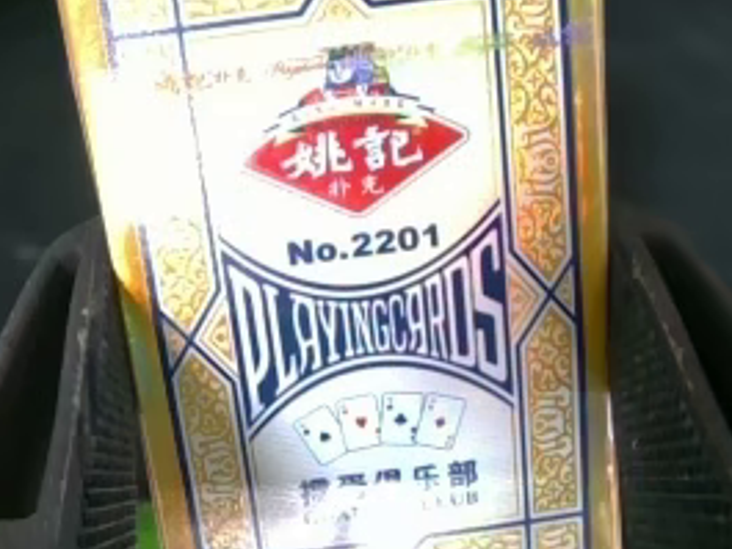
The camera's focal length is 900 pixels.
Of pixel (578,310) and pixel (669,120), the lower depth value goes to pixel (578,310).
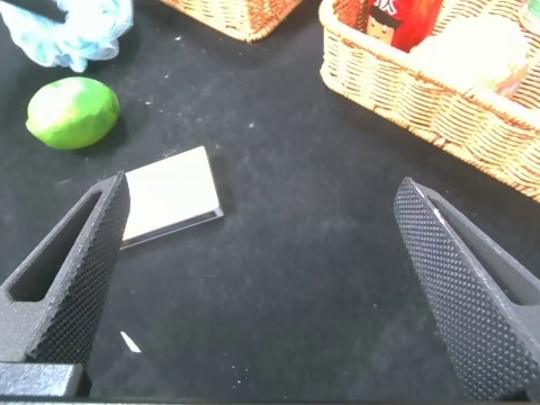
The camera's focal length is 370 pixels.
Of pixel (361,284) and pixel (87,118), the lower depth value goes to pixel (361,284).
